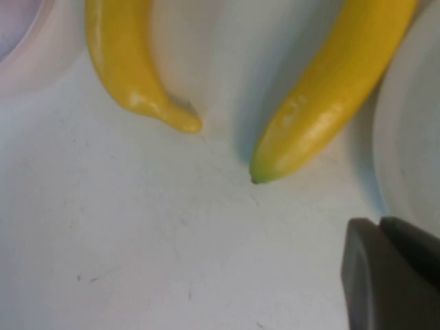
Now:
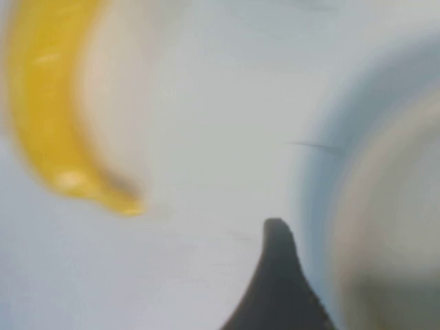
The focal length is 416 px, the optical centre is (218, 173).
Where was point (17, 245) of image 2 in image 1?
[84, 173]
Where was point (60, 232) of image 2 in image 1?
[129, 158]
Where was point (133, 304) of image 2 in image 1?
[197, 226]
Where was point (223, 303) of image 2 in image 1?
[288, 219]
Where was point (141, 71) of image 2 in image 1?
out of view
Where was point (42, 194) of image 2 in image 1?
[113, 121]
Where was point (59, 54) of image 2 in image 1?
out of view
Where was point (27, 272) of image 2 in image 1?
[92, 201]
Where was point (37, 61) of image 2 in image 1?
out of view
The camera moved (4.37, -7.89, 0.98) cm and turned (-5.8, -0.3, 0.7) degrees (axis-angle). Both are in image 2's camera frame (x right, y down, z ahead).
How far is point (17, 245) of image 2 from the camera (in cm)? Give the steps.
Match in image 1: (84, 173)
Lens distortion: small
Without the rotation = (84, 173) rotated by (5.8, 0.3, -0.7) degrees = (85, 132)
Shift in y = 132 − 245 = -113 px
Pixels from centre = 132 − 173 = -41 px
Depth = (focal length × move down − pixels from centre × move ahead) ÷ shift = (416 × (-7.89) − (-41) × 0.98) ÷ (-113) = (-3282.24 − (-40.18)) ÷ (-113) = -3242.06 ÷ (-113) = 28.7 cm
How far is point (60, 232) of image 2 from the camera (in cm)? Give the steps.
Match in image 1: (129, 158)
Lens distortion: small
Without the rotation = (129, 158) rotated by (5.8, 0.3, -0.7) degrees = (130, 117)
Shift in y = 117 − 232 = -115 px
Pixels from centre = 117 − 173 = -56 px
Depth = (focal length × move down − pixels from centre × move ahead) ÷ shift = (416 × (-7.89) − (-56) × 0.98) ÷ (-115) = (-3282.24 − (-54.88)) ÷ (-115) = -3227.36 ÷ (-115) = 28.1 cm
